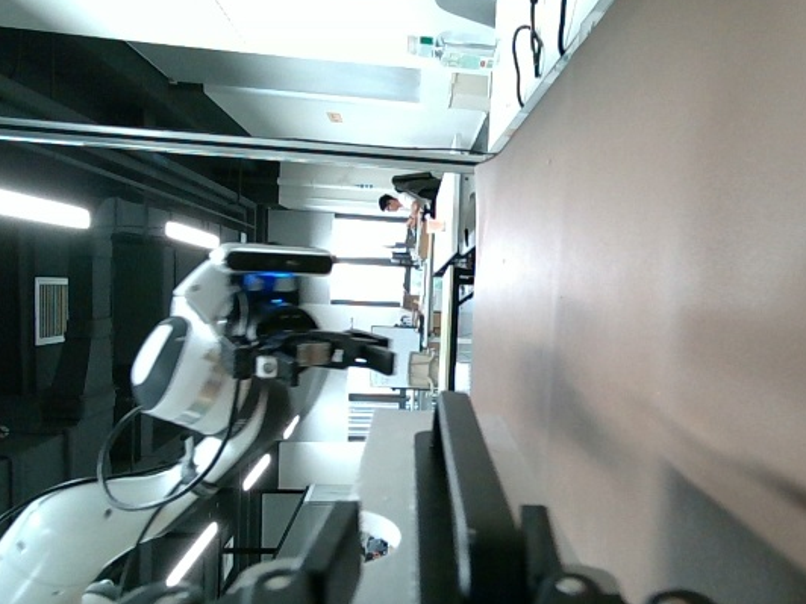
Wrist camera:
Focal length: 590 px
(1) Describe the move, relative to the hand, that would put the fingertips at the handle bar seen at [461, 532]. [centimetres]
Solution: Right by 0.6 cm, up by 0.9 cm, back by 1.5 cm
